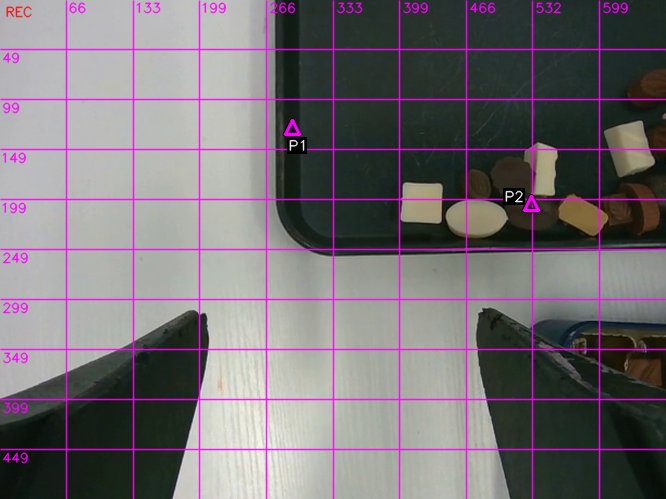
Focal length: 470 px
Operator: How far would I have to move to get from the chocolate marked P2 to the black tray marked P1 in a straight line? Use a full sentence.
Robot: In the real scene, the chocolate marked P2 and the black tray marked P1 are separated by 0.173 meters, point to point.
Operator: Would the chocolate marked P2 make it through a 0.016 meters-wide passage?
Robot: No
